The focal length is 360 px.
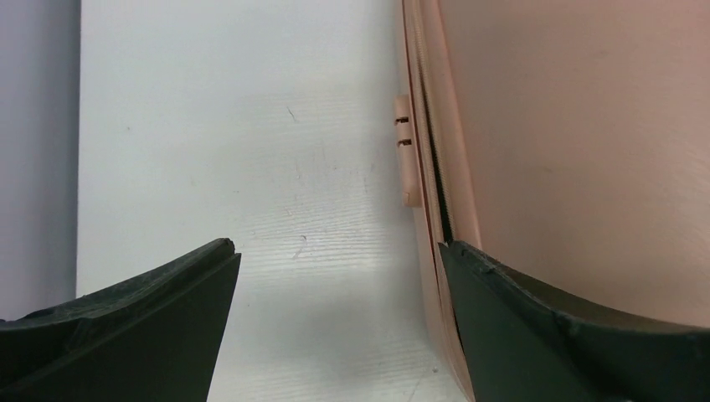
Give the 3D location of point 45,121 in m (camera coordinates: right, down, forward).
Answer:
(-0.270, -0.074, 0.314)

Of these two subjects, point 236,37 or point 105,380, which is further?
point 236,37

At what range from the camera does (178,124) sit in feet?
1.074

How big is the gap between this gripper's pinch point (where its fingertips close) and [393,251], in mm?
176

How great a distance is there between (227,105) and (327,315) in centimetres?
21.0

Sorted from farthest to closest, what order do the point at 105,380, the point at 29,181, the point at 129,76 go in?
the point at 129,76
the point at 29,181
the point at 105,380

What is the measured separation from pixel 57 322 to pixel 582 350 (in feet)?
0.305

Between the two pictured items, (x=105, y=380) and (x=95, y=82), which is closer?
(x=105, y=380)

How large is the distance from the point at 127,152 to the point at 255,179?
0.384 feet

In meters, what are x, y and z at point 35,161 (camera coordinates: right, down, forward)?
(-0.267, -0.037, 0.301)

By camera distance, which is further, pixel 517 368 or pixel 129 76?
pixel 129 76

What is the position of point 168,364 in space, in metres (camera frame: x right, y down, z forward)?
(-0.049, 0.042, 0.095)

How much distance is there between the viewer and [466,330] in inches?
4.86

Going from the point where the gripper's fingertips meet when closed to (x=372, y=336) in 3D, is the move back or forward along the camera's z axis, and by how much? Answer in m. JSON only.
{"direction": "forward", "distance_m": 0.155}

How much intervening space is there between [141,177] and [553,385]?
34.0 centimetres

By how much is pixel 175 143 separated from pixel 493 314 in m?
0.312

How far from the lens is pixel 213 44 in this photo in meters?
0.343

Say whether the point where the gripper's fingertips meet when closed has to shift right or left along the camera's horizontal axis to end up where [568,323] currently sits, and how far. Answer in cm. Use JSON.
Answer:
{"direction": "right", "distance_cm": 4.5}

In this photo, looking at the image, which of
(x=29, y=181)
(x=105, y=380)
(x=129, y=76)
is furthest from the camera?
(x=129, y=76)

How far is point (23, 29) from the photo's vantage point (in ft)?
0.997

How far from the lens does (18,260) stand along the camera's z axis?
27.8cm

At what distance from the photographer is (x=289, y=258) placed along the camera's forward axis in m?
0.312

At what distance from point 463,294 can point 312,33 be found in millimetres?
309

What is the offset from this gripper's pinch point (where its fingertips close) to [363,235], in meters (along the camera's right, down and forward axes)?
(0.015, 0.010, 0.170)

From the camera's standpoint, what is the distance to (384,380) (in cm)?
29.9

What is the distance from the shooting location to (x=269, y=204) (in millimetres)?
319

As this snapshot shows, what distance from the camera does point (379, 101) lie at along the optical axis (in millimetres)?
342
